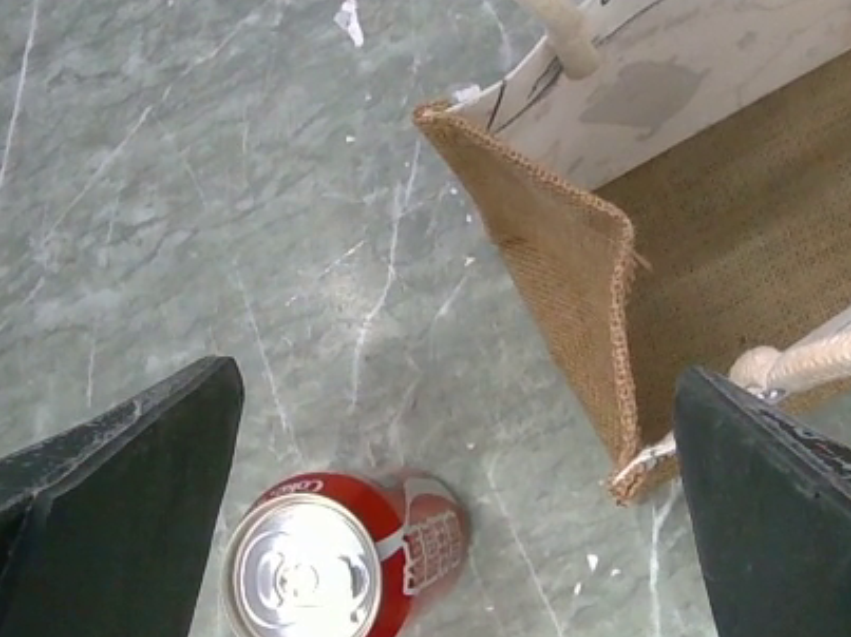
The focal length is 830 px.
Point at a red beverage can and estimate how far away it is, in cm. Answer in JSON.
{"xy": [341, 555], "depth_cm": 25.9}
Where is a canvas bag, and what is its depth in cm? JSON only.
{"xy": [841, 108], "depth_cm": 36.0}
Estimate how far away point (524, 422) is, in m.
0.368
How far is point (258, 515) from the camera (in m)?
0.270
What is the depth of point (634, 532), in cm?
35.0
